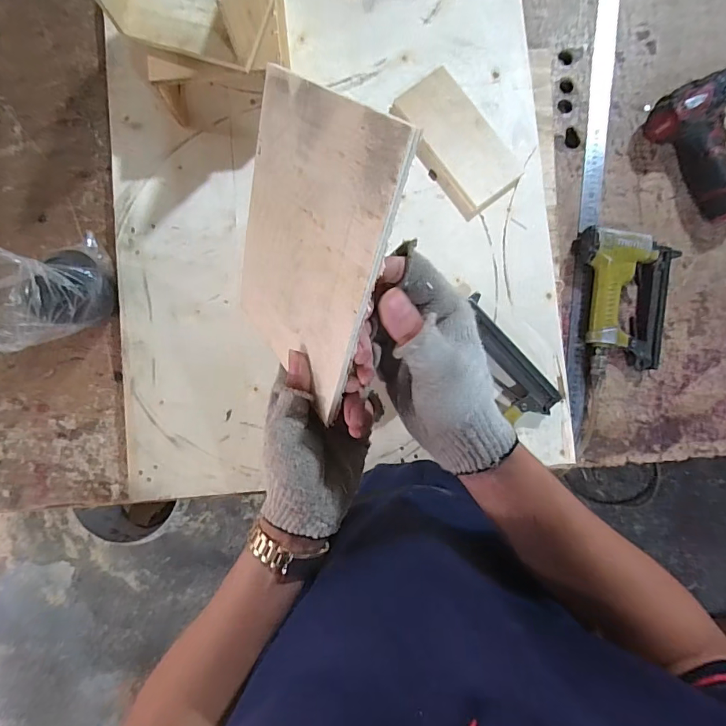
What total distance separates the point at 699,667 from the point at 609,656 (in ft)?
0.30

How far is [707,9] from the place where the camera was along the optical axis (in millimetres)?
673

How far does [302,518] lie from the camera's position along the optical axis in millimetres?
325

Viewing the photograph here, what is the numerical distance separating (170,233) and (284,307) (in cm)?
39.8

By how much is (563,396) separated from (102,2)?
2.449 ft

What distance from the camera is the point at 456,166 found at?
0.62 metres

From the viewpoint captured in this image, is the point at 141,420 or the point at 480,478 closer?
the point at 480,478

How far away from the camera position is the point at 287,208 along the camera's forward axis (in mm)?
315

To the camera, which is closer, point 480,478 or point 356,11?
point 480,478

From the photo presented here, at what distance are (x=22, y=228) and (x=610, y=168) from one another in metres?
0.92

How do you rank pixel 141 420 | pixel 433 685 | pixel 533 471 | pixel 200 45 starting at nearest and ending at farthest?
1. pixel 433 685
2. pixel 533 471
3. pixel 200 45
4. pixel 141 420

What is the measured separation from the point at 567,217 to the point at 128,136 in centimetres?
66.9

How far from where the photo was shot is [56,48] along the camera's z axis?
2.188ft

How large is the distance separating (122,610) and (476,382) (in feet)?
5.21

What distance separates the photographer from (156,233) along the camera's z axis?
0.64 m

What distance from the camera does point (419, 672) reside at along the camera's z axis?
0.831ft

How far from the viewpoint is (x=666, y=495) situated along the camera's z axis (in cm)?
131.4

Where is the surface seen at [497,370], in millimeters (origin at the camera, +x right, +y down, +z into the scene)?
(191, 10, 612)

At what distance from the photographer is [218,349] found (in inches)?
25.14

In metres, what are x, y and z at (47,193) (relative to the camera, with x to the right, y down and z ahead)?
(-0.488, -0.262, 0.665)

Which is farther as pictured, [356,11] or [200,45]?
[356,11]

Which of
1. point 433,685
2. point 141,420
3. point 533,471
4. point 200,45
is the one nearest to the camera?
point 433,685

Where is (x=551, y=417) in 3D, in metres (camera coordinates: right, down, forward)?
(0.267, 0.077, 0.611)
